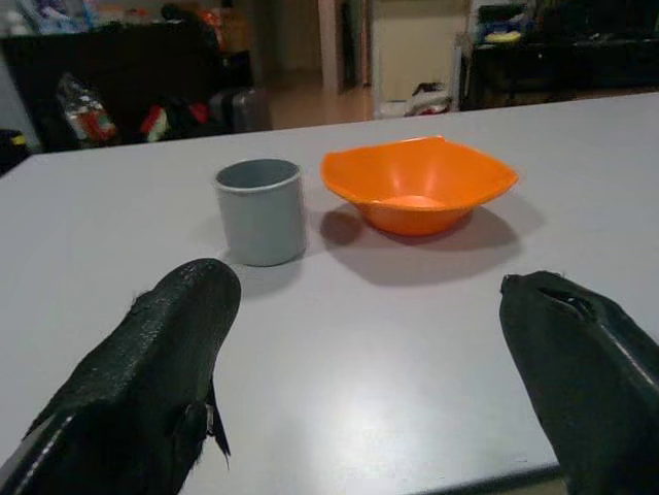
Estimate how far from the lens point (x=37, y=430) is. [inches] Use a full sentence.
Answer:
Looking through the camera, point (x=37, y=430) is about 2.1 inches away.
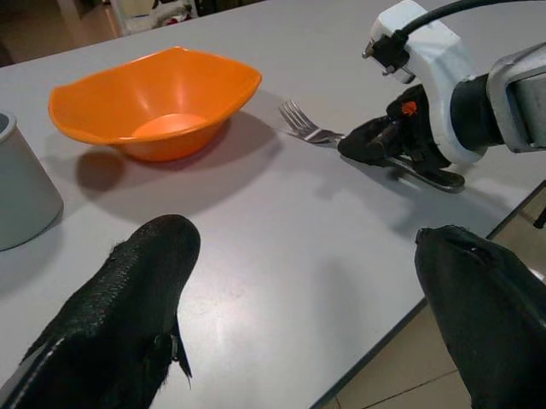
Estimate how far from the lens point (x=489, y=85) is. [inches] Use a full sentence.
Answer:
Looking through the camera, point (x=489, y=85) is about 7.6 inches away.
